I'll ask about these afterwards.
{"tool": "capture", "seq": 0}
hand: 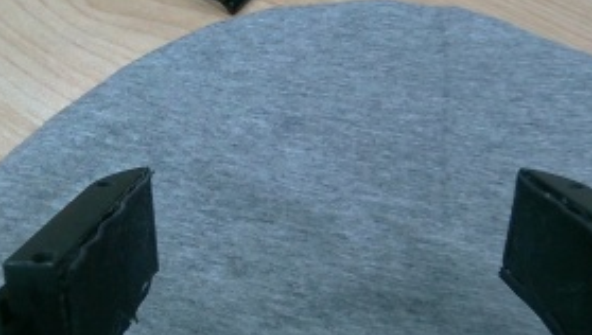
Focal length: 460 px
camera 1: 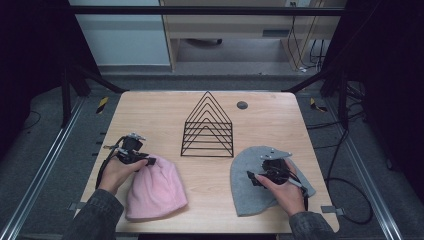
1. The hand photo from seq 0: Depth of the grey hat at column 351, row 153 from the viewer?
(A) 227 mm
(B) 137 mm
(B) 137 mm
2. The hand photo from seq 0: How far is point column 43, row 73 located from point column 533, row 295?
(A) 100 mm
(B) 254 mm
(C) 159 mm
(C) 159 mm
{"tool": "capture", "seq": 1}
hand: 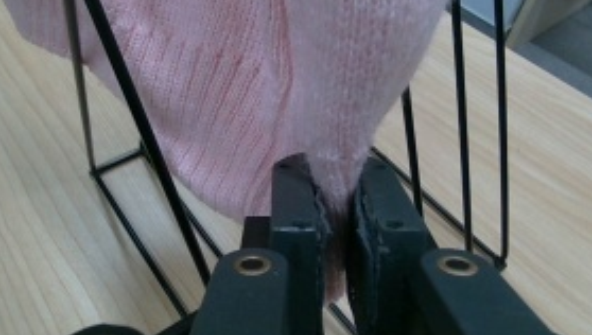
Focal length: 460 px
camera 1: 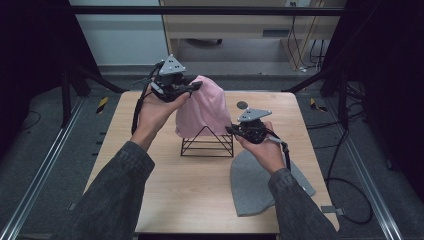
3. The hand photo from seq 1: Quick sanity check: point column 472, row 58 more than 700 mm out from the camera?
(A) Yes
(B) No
(B) No
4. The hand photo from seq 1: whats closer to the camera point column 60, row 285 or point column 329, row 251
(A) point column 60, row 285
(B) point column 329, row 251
(B) point column 329, row 251
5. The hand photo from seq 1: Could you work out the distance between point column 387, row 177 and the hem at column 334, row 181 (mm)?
12 mm
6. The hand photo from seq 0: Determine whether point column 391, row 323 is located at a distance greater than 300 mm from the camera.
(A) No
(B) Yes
(A) No
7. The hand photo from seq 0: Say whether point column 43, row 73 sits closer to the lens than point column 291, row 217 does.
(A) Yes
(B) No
(B) No
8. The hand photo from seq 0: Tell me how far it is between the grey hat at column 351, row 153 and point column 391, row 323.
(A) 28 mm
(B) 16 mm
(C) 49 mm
(C) 49 mm
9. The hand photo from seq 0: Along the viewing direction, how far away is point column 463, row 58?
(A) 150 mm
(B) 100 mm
(A) 150 mm
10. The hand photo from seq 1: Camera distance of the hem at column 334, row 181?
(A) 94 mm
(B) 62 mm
(A) 94 mm
